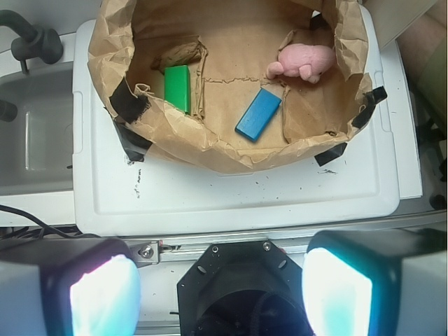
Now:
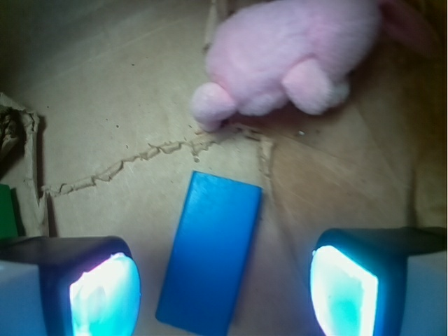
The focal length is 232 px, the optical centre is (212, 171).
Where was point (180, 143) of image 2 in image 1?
[257, 79]
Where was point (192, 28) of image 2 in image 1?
[275, 39]
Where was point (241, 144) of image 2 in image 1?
[278, 87]
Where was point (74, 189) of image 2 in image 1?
[214, 81]
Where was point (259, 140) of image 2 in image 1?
[285, 87]
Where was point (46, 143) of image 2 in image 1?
[206, 61]
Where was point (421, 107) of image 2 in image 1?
[341, 92]
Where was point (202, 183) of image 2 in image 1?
[263, 92]
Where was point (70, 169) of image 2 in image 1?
[214, 74]
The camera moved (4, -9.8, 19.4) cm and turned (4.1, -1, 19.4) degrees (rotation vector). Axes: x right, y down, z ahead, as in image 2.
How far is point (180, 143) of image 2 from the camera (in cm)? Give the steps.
Same point in image 1: (257, 79)
Lens distortion: small
Corrected for the turn = (257, 79) rotated by (-4.1, 1, -19.4) degrees = (230, 87)
Disparity in y = 87 - 143 = -56 px
Pixels from centre = 87 - 171 = -84 px
Depth = (focal length * move down - pixels from centre * move ahead) / disparity = (232 * (-9.8) - (-84) * 19.4) / (-56) = (-2273.6 - (-1629.6)) / (-56) = -644 / (-56) = 11.5 cm
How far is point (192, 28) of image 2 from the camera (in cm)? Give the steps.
Same point in image 1: (275, 39)
Lens distortion: too large to triangulate
Depth ≈ 11.7 cm
